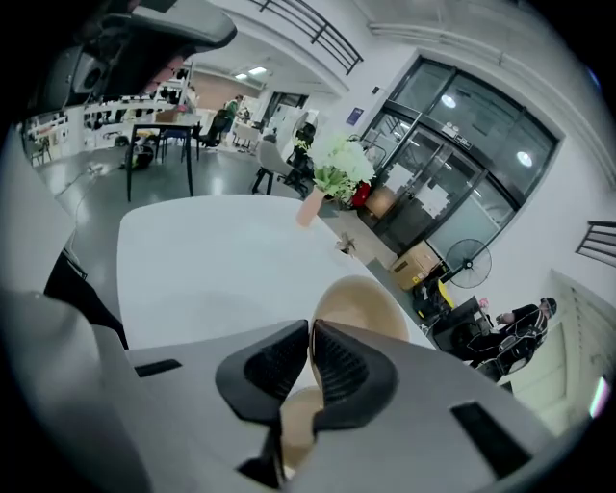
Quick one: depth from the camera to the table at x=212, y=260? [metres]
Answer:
0.263 m
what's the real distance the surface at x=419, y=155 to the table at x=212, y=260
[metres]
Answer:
3.814 m
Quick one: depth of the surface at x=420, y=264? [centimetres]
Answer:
210.4 cm
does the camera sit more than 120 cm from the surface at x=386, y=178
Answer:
yes
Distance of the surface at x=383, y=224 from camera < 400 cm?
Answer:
yes
